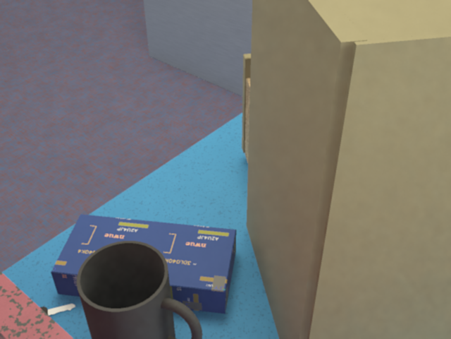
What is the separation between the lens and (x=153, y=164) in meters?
1.750

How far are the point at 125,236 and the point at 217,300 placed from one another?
129 mm

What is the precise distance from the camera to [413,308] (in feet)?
1.458

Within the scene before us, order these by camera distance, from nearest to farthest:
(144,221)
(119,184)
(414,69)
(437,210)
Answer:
(414,69)
(437,210)
(144,221)
(119,184)

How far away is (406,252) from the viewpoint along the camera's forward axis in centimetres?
39.6

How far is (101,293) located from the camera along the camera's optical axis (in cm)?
52.0

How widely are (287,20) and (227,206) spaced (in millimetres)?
349

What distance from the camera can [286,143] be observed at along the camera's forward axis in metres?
0.417

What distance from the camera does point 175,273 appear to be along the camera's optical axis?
0.552 metres

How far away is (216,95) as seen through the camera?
2.088 meters

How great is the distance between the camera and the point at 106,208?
26.95 inches

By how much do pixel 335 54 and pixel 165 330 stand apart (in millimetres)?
314

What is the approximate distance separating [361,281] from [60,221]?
1.283 m

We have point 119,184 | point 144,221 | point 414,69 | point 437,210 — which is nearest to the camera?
point 414,69

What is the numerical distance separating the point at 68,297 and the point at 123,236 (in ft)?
0.286

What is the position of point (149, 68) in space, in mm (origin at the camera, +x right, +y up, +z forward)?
(-325, 427, 2261)

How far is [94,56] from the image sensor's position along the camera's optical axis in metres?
2.354

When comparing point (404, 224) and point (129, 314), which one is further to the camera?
point (129, 314)

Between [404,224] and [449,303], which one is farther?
[449,303]

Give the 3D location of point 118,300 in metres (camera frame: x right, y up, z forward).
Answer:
(-0.110, -0.134, 0.546)

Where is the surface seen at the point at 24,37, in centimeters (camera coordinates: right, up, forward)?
(-94.9, 62.3, 250.9)

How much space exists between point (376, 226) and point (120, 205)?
39.9 cm

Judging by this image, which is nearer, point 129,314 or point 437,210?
point 437,210
